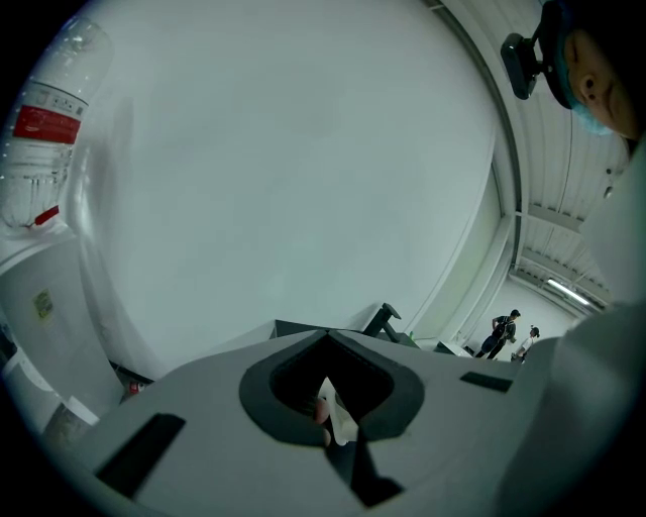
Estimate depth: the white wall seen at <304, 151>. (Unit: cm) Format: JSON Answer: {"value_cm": 31.4}
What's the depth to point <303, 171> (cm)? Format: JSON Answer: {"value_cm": 33.1}
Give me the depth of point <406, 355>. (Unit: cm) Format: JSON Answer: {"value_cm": 6.6}
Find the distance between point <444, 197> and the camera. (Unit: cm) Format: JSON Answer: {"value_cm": 52.9}
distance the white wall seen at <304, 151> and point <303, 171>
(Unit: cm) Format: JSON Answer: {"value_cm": 4.6}
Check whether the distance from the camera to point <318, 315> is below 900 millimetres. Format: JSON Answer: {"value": true}
